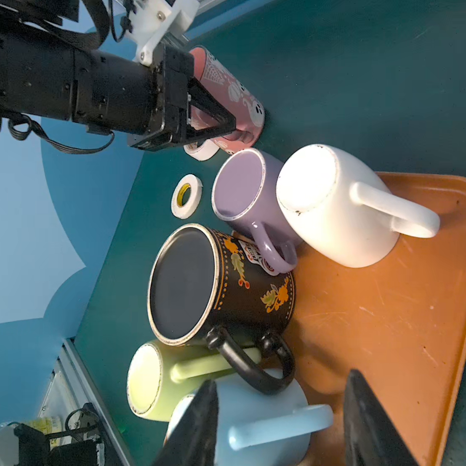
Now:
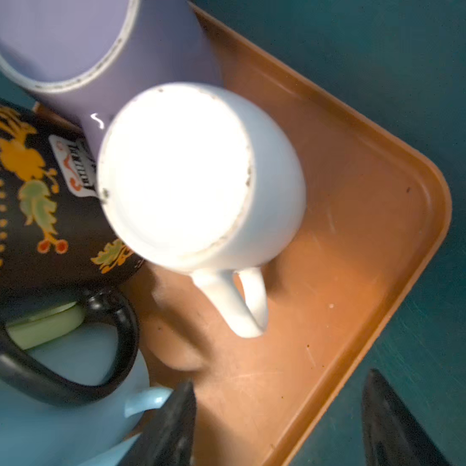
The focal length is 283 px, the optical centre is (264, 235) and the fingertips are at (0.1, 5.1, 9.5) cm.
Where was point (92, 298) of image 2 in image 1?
[264, 336]
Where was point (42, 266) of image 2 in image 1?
[240, 296]
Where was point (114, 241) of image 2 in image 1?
[271, 291]
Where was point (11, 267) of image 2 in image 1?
[229, 290]
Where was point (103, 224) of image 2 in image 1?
[263, 278]
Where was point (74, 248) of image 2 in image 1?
[252, 287]
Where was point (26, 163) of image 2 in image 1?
[232, 247]
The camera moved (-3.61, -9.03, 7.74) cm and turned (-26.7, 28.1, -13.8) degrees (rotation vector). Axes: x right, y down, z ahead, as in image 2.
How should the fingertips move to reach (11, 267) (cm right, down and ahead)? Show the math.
Same point in image 1: (229, 290)
Lens distortion: small
Corrected for the turn = (229, 290) rotated by (26.7, -28.1, 13.8) degrees = (61, 117)
Disparity in y = 117 - 267 = -150 px
Pixels from centre = 117 - 235 = -118 px
Depth = (focal length * move down - pixels from centre * move ahead) / disparity = (283 * (-9.03) - (-118) * 7.74) / (-150) = (-2555.49 - (-913.32)) / (-150) = -1642.17 / (-150) = 10.9 cm
Right of the camera = (x - centre x) * depth / focal length = (11 - 264) * 10.9 / 283 = -9.7 cm
Down from the camera = (y - centre y) * depth / focal length = (267 - 235) * 10.9 / 283 = 1.2 cm
Offset = (right, down, depth) - fingertips = (-9.7, 1.2, 10.9) - (0.1, 5.1, 9.5) = (-9.8, -3.9, 1.4) cm
If I closed now, would that point be between the fingertips? no
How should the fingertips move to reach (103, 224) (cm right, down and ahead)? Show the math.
Same point in image 1: (263, 278)
Lens distortion: small
Corrected for the turn = (263, 278) rotated by (26.7, -28.1, 13.8) degrees = (112, 116)
Disparity in y = 116 - 224 = -108 px
Pixels from centre = 116 - 235 = -119 px
Depth = (focal length * move down - pixels from centre * move ahead) / disparity = (283 * (-9.03) - (-119) * 7.74) / (-108) = (-2555.49 - (-921.06)) / (-108) = -1634.43 / (-108) = 15.1 cm
Right of the camera = (x - centre x) * depth / focal length = (103 - 264) * 15.1 / 283 = -8.6 cm
Down from the camera = (y - centre y) * depth / focal length = (224 - 235) * 15.1 / 283 = -0.6 cm
Offset = (right, down, depth) - fingertips = (-8.6, -0.6, 15.1) - (0.1, 5.1, 9.5) = (-8.7, -5.7, 5.6) cm
If I closed now, would that point be between the fingertips? no
